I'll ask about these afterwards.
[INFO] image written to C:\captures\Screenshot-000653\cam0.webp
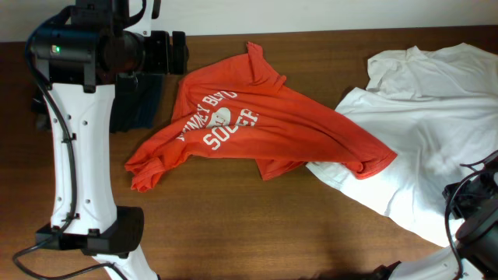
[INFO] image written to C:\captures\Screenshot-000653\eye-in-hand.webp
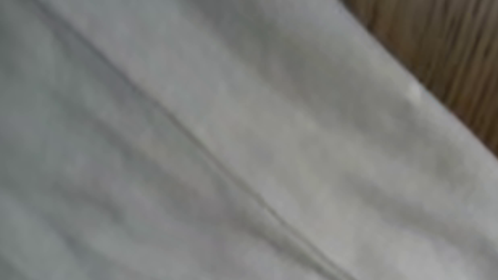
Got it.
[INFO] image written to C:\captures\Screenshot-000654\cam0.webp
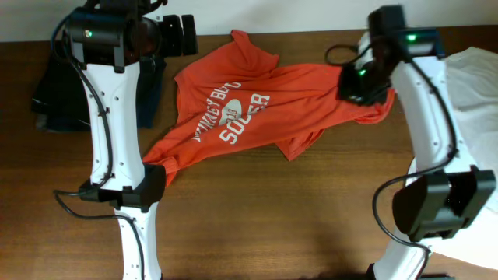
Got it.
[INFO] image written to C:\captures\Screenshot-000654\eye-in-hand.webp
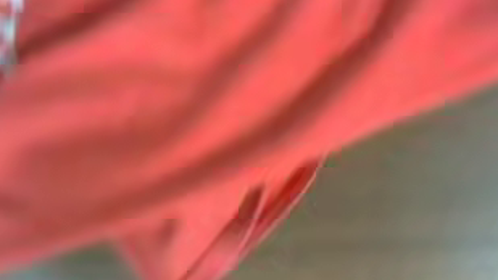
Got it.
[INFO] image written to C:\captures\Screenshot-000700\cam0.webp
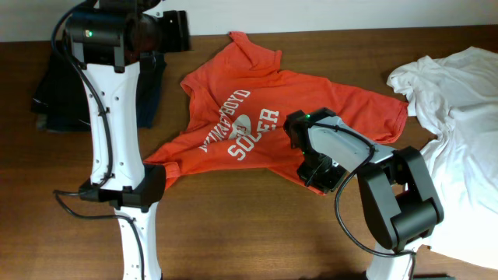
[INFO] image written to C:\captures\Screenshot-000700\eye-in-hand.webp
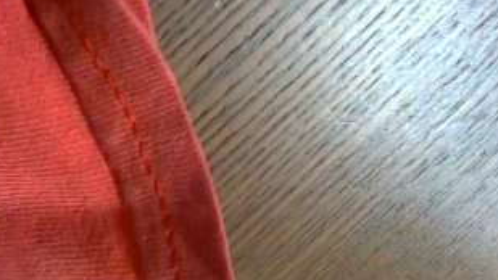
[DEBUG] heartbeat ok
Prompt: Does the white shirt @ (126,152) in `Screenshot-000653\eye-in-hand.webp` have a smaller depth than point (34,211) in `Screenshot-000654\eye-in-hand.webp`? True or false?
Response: True.

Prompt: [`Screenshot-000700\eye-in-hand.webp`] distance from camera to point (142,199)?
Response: 9.6 cm.

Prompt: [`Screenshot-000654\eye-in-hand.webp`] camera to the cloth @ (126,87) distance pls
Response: 29.9 cm.

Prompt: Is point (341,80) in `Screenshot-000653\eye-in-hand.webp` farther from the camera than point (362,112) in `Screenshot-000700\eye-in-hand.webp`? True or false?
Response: False.

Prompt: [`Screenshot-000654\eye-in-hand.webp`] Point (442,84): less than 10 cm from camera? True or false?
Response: False.

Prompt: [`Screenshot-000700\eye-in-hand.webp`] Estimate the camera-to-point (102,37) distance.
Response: 8.5 cm.

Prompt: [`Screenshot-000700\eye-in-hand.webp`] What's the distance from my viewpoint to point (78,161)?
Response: 9.1 cm.

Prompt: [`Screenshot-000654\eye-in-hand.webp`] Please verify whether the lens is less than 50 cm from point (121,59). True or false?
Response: True.

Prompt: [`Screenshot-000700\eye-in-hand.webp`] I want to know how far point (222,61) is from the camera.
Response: 9.3 cm.

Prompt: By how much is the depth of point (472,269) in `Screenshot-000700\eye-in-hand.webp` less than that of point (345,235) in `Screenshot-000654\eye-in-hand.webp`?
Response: 13.8 cm.

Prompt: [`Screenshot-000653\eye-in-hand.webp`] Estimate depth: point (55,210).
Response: 7.4 cm.

